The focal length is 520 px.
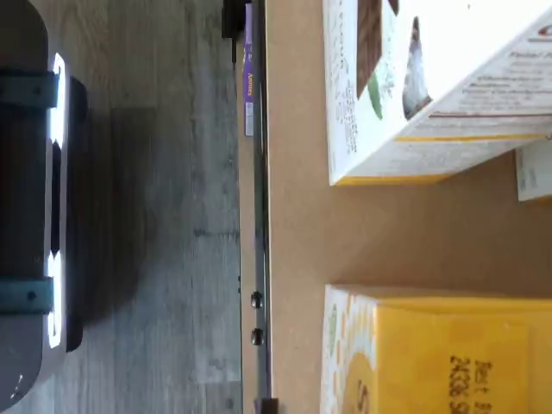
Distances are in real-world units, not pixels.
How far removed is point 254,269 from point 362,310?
29.49 inches

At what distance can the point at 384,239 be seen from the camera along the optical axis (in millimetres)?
251

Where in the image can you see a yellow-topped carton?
[431,354]

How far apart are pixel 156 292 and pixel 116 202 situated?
0.182 m

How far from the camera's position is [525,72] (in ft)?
0.344

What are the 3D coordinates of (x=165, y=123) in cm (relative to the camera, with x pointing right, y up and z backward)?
(-22.2, 17.4, -98.0)

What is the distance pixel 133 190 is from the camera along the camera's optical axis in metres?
0.962

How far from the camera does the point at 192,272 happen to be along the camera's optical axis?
956 mm

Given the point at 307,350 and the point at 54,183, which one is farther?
the point at 54,183

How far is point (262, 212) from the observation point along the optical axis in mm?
274

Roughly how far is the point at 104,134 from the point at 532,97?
938 millimetres

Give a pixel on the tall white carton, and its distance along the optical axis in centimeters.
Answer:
(431, 78), 12.0 centimeters

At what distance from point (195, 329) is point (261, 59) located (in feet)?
2.439

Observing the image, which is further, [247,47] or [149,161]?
[149,161]

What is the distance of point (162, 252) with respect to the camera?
95.5 centimetres

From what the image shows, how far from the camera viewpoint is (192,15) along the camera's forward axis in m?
1.007

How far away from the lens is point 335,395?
0.646ft

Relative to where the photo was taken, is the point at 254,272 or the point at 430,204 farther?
the point at 254,272

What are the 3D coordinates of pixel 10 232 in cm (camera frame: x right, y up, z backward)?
(-31.8, -1.9, -61.2)
